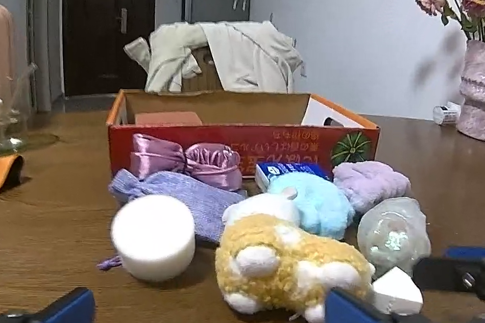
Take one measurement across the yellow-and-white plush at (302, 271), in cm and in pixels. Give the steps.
True size: about 9.9 cm
Edges: (217, 248), (370, 290)
Apparent size = sqrt((370 - 217)^2 + (290 - 248)^2) = 159 px
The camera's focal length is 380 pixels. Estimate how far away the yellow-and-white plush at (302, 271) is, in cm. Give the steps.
Distance from the camera = focal length * true size / apparent size = 380 * 9.9 / 159 = 23.7 cm
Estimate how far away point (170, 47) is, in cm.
121.3
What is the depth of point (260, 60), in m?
1.239
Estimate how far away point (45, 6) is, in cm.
351.6
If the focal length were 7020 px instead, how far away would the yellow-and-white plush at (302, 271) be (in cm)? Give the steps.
Distance from the camera = focal length * true size / apparent size = 7020 * 9.9 / 159 = 437.1 cm
